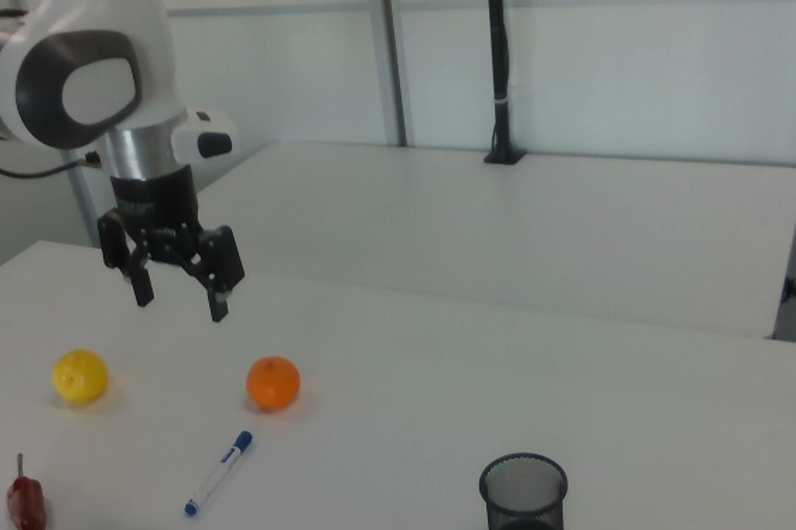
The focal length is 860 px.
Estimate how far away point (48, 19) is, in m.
0.663
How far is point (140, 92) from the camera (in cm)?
72.7
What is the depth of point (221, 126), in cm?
79.5
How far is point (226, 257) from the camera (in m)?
0.839
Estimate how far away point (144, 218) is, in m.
0.806
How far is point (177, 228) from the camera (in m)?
0.831
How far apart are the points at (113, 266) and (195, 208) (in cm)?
12.6
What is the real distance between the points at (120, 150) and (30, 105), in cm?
11.8
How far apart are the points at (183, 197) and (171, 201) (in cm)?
1.4
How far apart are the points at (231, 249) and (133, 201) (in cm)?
10.3
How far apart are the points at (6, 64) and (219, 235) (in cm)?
24.6
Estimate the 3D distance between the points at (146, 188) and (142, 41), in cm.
13.3
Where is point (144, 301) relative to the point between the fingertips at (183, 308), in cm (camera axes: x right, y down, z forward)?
-4.3, -0.8, 0.8
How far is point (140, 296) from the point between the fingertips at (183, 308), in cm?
4.7
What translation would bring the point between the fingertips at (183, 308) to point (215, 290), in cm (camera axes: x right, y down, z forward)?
4.4, -1.7, -5.0
